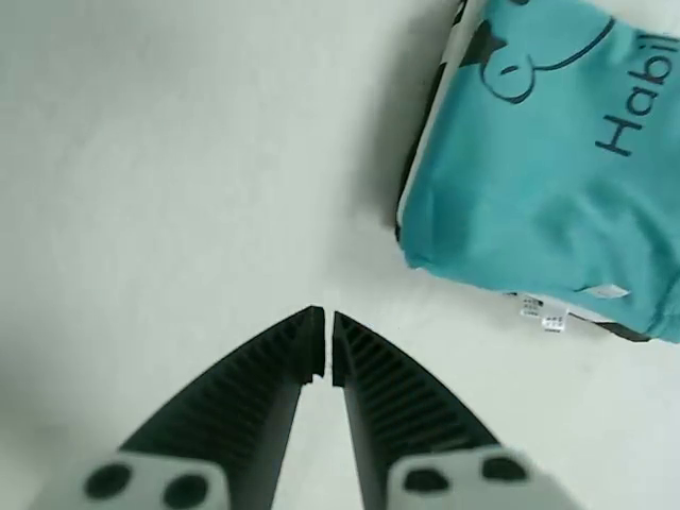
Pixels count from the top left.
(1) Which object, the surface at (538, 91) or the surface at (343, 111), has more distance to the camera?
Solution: The surface at (343, 111) is the more distant one.
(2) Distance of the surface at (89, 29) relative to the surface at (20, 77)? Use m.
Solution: I'd say 0.042 m.
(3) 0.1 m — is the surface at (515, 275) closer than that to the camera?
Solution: Nope.
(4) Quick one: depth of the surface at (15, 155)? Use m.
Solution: 0.243 m or so.
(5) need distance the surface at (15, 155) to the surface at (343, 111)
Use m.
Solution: I'd say 0.169 m.
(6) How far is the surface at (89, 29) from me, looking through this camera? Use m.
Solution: The camera is 0.240 m from the surface at (89, 29).
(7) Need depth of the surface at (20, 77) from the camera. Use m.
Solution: The surface at (20, 77) sits about 0.238 m away.
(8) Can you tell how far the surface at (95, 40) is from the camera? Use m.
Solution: Somewhere near 0.241 m.
